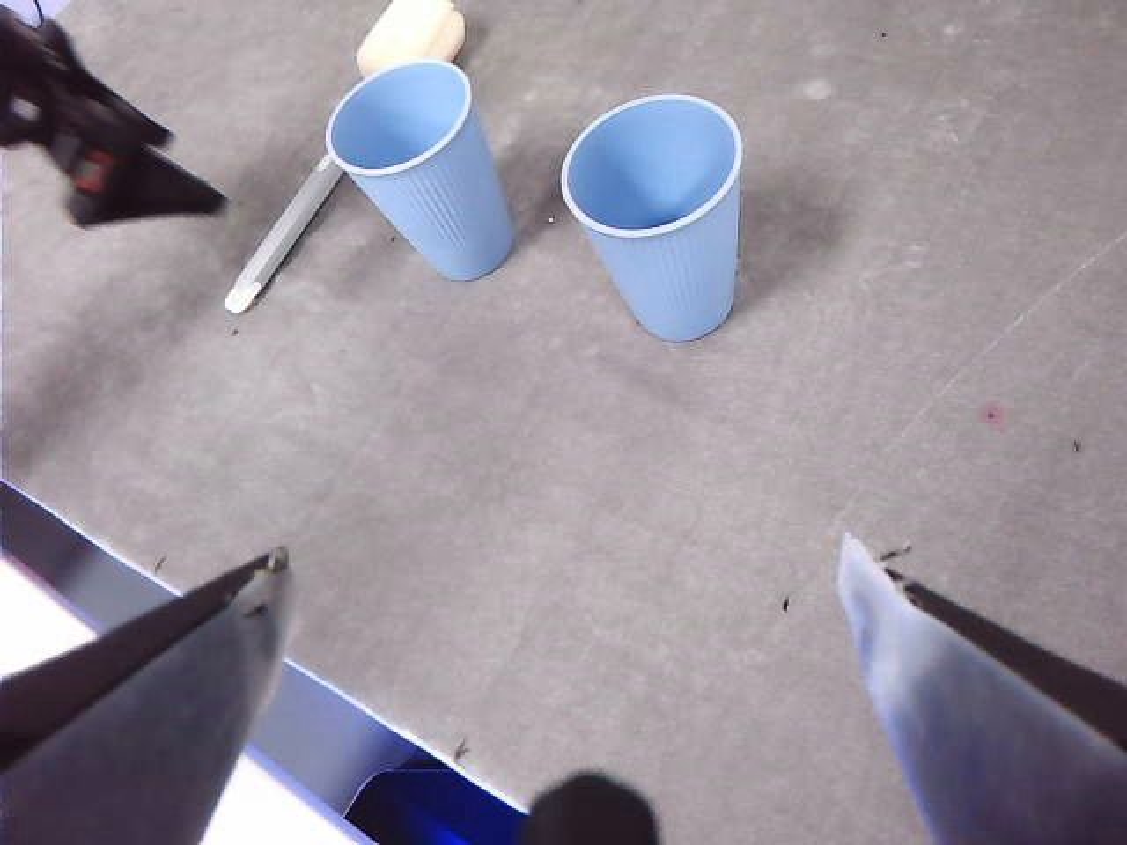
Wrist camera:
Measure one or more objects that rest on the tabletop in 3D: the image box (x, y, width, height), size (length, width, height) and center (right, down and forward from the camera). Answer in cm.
- blue plastic cup: [562, 95, 181, 247], [7.9, 7.7, 10.4], [5.3, -9.4, 40.4] cm

